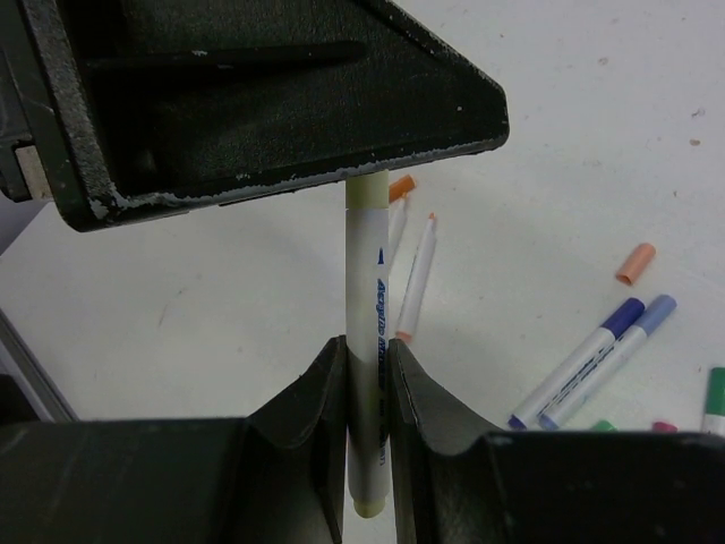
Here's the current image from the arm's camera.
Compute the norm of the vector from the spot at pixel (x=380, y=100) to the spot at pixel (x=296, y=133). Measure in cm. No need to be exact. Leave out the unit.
2
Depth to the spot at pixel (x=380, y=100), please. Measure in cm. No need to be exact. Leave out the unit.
9
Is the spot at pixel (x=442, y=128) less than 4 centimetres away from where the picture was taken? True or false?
False.
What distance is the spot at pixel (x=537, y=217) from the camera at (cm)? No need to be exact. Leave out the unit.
35
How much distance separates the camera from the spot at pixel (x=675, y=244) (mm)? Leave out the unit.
316
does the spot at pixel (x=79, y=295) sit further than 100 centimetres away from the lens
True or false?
False.
